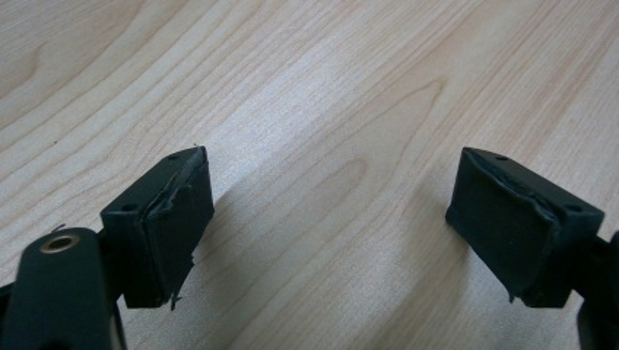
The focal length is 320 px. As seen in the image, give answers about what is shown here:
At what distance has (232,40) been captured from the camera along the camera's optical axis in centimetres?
13.2

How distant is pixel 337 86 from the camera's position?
0.400 ft

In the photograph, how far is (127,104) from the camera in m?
0.119

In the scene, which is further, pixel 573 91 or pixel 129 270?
pixel 573 91

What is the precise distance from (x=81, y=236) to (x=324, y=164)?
7.0cm

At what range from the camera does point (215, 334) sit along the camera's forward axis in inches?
3.41

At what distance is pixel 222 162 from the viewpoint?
0.108 meters

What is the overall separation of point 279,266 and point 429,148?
65 millimetres

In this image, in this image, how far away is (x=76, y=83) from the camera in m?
0.123

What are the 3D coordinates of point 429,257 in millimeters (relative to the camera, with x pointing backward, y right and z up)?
(-95, 36, -25)

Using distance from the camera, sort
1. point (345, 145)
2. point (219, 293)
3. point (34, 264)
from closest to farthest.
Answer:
point (34, 264), point (219, 293), point (345, 145)

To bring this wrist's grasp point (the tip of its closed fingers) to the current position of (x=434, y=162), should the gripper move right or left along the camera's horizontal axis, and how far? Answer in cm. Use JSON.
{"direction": "right", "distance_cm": 3.3}

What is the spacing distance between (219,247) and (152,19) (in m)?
0.107

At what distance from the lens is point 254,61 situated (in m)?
0.127

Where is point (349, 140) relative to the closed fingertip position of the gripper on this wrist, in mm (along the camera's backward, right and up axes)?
(-1, 4, 14)

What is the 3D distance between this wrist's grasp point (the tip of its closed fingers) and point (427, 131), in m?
0.037

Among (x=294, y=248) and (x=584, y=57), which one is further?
(x=584, y=57)

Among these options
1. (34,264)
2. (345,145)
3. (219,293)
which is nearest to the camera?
(34,264)

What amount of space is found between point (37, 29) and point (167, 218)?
0.425 feet

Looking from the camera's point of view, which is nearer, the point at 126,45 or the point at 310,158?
the point at 310,158

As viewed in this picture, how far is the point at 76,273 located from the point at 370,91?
10.5 centimetres

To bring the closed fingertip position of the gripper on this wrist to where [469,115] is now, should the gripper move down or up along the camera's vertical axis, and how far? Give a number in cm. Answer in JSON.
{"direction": "up", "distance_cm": 2.4}

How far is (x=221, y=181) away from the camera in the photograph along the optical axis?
0.106 m

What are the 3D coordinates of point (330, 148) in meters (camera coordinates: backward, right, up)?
(-0.111, 0.007, 0.010)

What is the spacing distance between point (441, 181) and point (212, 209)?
0.247ft

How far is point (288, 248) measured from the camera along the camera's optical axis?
0.096 metres

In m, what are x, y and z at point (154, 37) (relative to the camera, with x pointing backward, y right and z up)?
(-0.133, -0.066, 0.058)
